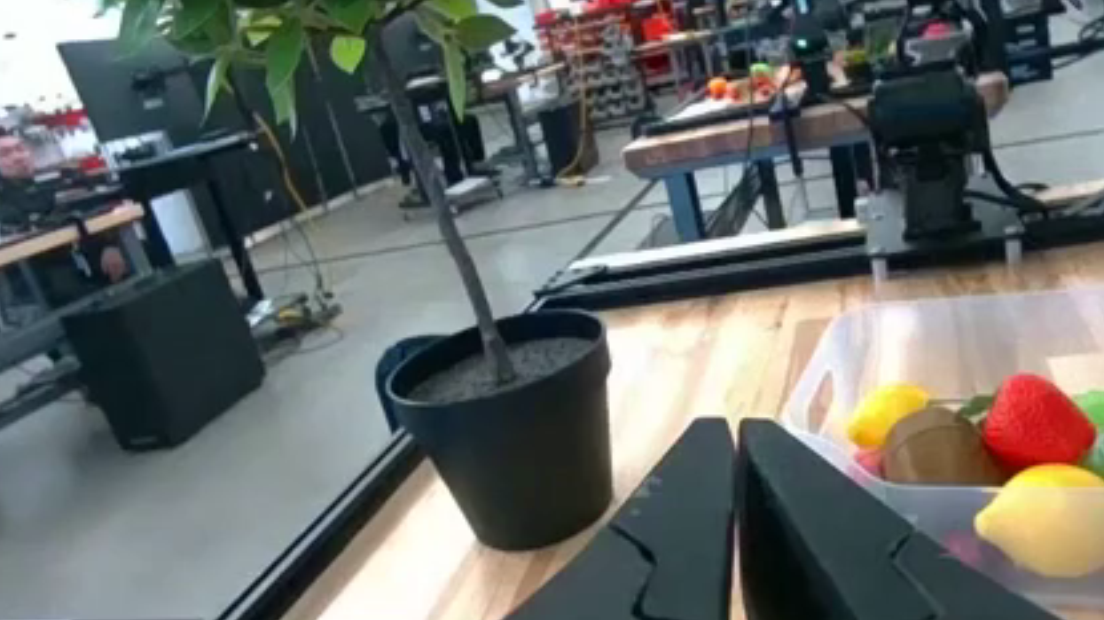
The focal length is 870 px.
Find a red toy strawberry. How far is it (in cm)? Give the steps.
Position in the image: (1038, 429)
Opposite edges: (996, 392), (1065, 462)
Size in the image = √((1065 − 996)² + (462 − 392)²) = 98 px
True size ≈ 3.9 cm
Distance from the camera = focal length × true size / size in the image = 870 × 3.9 / 98 = 34.6 cm
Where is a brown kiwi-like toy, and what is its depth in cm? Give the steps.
Position in the image: (932, 453)
Opposite edges: (884, 447), (982, 447)
Size in the image = 982 − 884 = 98 px
True size ≈ 4.1 cm
Distance from the camera = focal length × true size / size in the image = 870 × 4.1 / 98 = 36.4 cm
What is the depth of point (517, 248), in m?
4.07
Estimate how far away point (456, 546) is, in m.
0.47
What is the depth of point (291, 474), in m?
2.65
